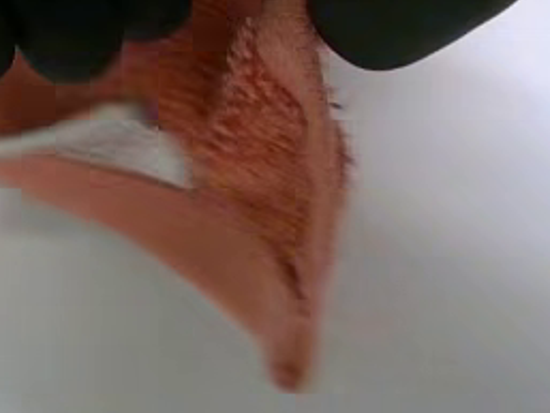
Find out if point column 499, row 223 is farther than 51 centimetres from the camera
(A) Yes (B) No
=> (B) No
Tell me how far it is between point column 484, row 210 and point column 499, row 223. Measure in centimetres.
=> 0.5 centimetres.
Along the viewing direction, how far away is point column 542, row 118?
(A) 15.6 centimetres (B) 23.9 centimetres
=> (B) 23.9 centimetres
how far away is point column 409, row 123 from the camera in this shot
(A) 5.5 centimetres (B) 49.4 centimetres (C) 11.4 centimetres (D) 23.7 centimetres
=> (D) 23.7 centimetres
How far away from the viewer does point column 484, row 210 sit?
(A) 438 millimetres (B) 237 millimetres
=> (B) 237 millimetres
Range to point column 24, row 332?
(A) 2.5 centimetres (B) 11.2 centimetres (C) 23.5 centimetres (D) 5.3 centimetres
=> (C) 23.5 centimetres
